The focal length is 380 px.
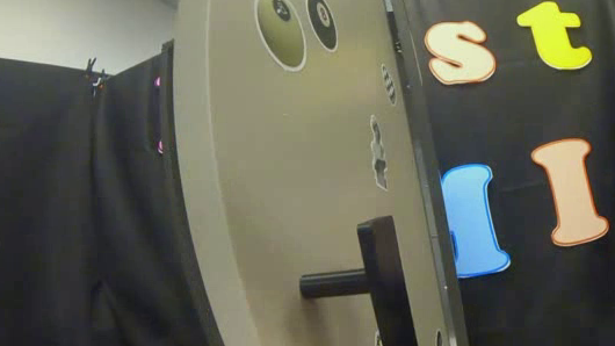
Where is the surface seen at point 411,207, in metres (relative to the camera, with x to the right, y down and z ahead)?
(0.098, 0.036, 0.341)

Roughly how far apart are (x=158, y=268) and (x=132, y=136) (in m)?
0.454

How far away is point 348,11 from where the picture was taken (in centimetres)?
28.3

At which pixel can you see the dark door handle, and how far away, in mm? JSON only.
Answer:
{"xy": [383, 295], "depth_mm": 107}

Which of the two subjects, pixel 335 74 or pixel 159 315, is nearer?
pixel 335 74

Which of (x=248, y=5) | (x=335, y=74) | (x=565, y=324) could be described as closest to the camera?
(x=248, y=5)

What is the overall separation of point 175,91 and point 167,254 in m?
0.973

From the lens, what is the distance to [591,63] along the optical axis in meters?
0.820

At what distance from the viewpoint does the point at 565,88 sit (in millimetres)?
832

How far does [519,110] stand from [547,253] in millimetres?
441

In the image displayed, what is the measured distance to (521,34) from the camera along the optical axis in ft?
2.923

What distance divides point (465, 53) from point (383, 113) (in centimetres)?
77.0

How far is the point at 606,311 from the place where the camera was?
0.687 metres

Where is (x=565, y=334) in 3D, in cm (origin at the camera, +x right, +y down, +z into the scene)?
(66.9, 48.0, 71.6)

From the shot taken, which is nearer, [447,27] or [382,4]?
[382,4]

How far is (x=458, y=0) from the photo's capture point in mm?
953

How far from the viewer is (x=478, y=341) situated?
784 mm

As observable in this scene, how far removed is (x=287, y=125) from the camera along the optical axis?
157 mm
